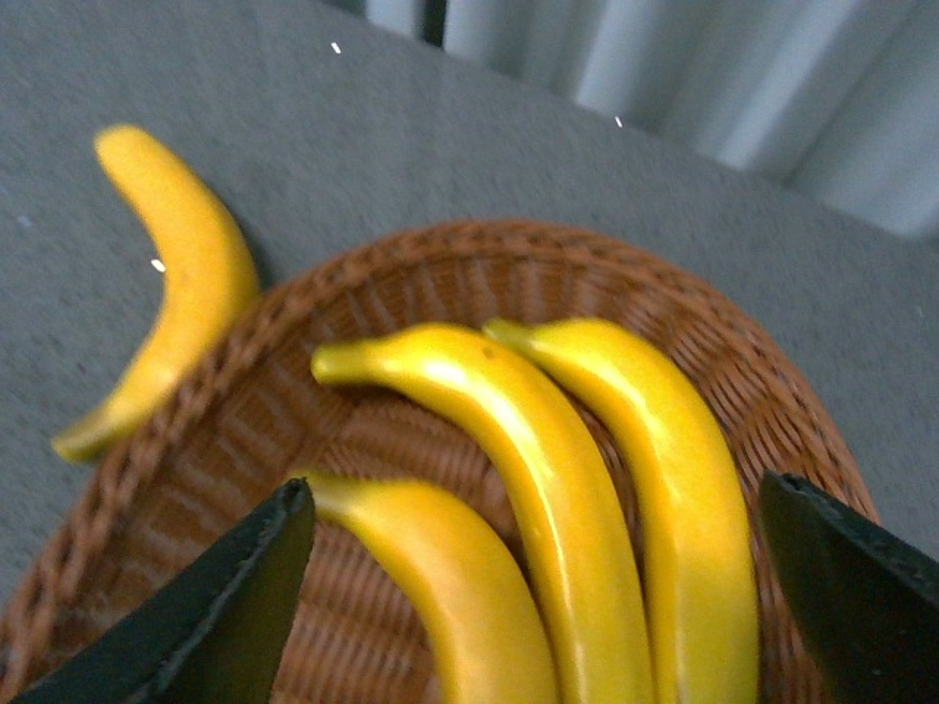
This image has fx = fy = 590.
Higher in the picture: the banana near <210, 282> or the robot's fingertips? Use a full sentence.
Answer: The banana near <210, 282> is higher in the picture.
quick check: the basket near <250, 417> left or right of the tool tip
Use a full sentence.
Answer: Aligning the TCP with the basket near <250, 417> requires a shift to the left.
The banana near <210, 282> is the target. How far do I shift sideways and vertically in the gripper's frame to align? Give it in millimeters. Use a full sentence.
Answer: To center the banana near <210, 282> on the tool axis, the gripper moves 124 mm to the left and 30 mm down.
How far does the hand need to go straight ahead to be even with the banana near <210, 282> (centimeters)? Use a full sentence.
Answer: The fingertips would come level with the banana near <210, 282> after a forward move of 16.4 cm.
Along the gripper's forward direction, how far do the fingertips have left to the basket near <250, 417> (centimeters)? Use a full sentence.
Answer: To be level with the basket near <250, 417>, the gripper must still advance 10.6 cm.
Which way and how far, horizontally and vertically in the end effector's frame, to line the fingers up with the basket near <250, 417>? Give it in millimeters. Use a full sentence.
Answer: The in-plane displacement from the gripper axis to the basket near <250, 417> amounts to 93 mm to the left and 61 mm down.
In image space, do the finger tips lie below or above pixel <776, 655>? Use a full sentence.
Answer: The finger tips appear above pixel <776, 655> in the camera image.
